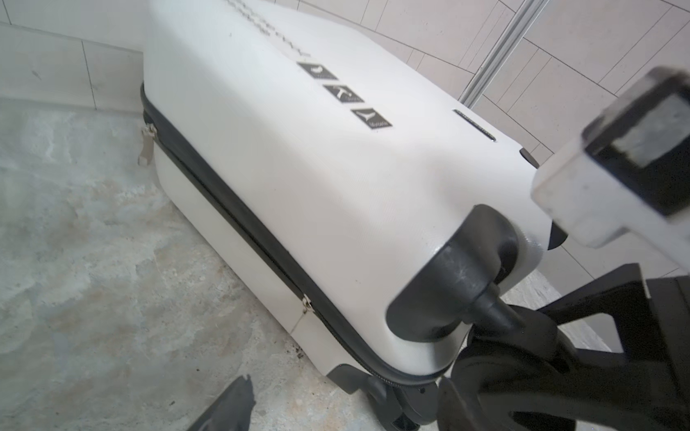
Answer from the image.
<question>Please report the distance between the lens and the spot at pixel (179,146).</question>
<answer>23.6 centimetres.</answer>
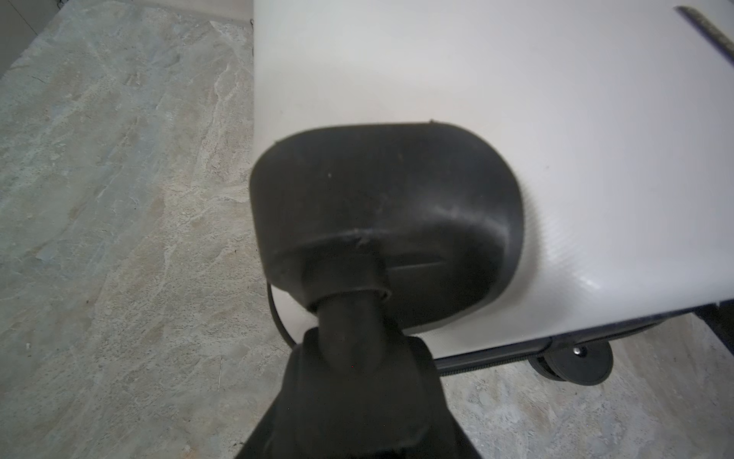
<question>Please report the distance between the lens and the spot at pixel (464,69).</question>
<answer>7.8 centimetres.</answer>
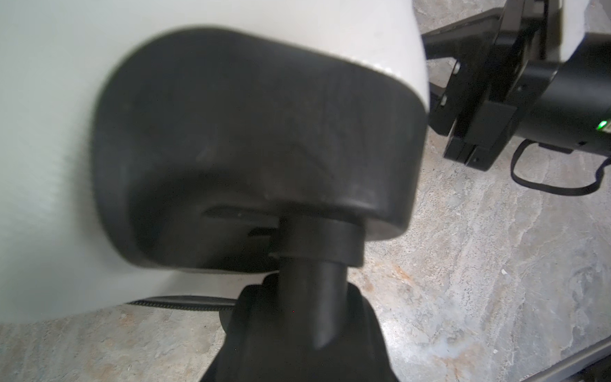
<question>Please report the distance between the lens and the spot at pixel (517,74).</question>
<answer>13.3 centimetres.</answer>
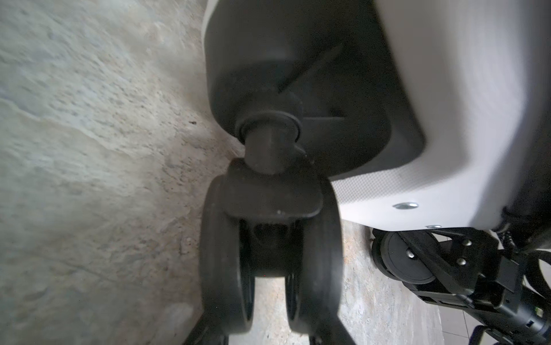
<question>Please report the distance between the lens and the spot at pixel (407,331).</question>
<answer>29.3 centimetres.</answer>
